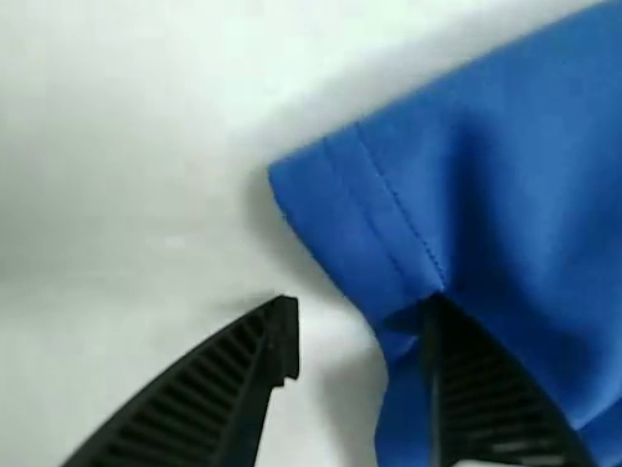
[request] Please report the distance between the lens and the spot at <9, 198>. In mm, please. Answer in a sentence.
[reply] The estimated depth of the spot at <9, 198> from the camera is 114 mm.
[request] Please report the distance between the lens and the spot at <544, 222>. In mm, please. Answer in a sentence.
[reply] The estimated depth of the spot at <544, 222> from the camera is 114 mm.
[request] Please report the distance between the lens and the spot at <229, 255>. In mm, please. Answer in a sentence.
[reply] The estimated depth of the spot at <229, 255> from the camera is 121 mm.
